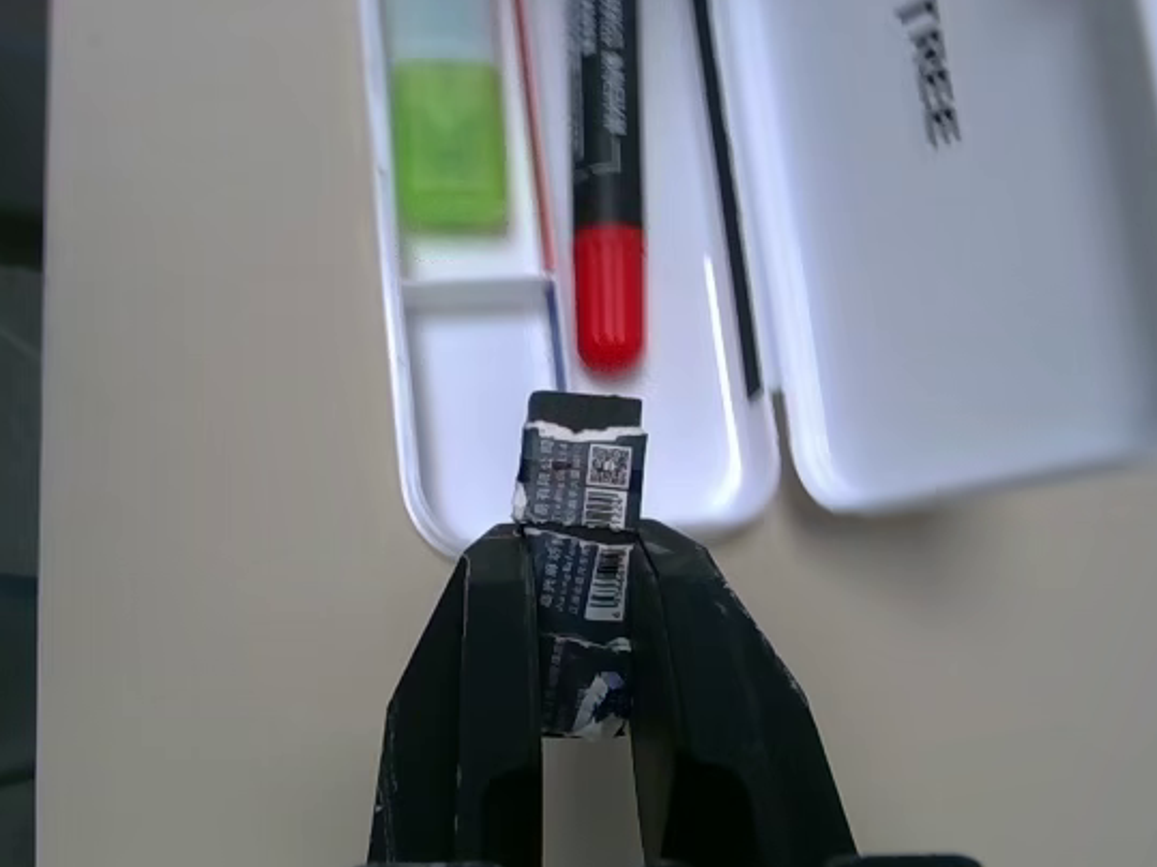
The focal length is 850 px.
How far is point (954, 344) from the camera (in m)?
0.16
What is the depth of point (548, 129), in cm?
21.2
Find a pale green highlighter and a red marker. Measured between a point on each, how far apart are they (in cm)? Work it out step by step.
Pale green highlighter: pixel (441, 31), depth ≈ 20.5 cm
Red marker: pixel (606, 252), depth ≈ 19.9 cm
Difference across the image ≈ 6.9 cm
Depth difference = 20.5 − 19.9 = 0.6 cm
Straight-line distance = √(difference across the image² + depth difference²) = √(6.9² + 0.6²) = 6.9 cm
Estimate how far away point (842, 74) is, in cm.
18.8
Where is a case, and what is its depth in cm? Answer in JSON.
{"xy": [979, 277], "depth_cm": 15.9}
